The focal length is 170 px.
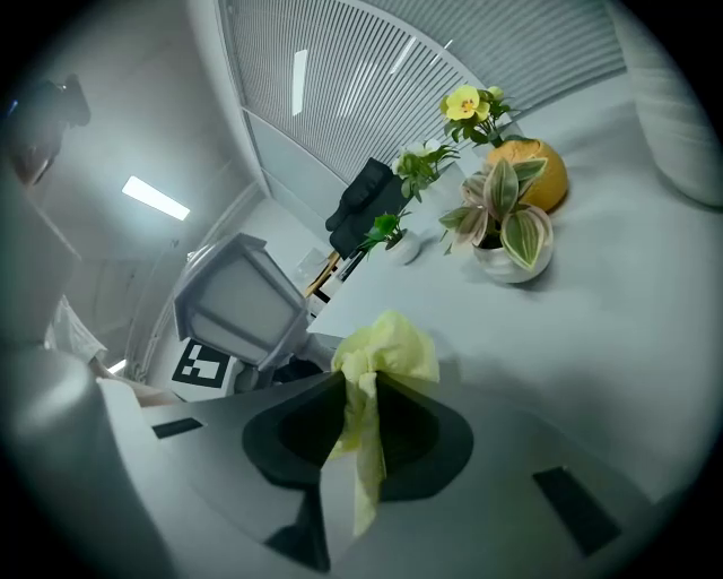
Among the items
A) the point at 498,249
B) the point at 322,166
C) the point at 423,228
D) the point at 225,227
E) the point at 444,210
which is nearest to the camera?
the point at 498,249

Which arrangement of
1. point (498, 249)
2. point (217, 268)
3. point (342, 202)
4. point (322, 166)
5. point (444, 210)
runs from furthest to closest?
point (322, 166) > point (342, 202) > point (444, 210) > point (498, 249) > point (217, 268)

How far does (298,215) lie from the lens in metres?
2.934

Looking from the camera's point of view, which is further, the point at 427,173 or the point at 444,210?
the point at 444,210

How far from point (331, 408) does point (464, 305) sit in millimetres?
138

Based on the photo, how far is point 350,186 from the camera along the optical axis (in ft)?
3.158

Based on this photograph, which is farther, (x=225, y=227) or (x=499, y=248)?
(x=225, y=227)

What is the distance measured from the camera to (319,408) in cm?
7.4

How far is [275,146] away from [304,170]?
439 millimetres

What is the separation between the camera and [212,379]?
109 millimetres

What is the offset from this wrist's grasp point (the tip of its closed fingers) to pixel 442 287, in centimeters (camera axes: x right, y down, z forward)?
(10.2, -5.4, 7.9)

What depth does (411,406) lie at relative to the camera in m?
0.068

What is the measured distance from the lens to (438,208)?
0.305 metres

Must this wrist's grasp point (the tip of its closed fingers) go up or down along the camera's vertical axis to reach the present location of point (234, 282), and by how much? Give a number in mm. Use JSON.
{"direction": "up", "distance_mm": 56}

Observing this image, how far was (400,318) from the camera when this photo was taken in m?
0.118

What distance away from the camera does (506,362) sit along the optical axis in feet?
0.278

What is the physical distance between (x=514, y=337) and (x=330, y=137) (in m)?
1.343

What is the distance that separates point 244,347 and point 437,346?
14.6 centimetres

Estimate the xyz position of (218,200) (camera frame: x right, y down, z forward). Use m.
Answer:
(-2.565, -1.597, 2.369)

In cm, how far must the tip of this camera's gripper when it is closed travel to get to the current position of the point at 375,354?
2.0

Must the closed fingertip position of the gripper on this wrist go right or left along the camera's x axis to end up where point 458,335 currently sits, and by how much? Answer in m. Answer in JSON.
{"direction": "right", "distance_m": 0.090}

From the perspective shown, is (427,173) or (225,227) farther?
(225,227)

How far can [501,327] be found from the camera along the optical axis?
102mm

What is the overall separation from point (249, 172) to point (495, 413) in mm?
3889

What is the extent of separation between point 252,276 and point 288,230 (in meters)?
3.611

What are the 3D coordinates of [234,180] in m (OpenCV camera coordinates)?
(-2.262, -1.953, 2.359)

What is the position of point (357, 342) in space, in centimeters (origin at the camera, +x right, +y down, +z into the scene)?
(-0.2, 3.8, 11.8)
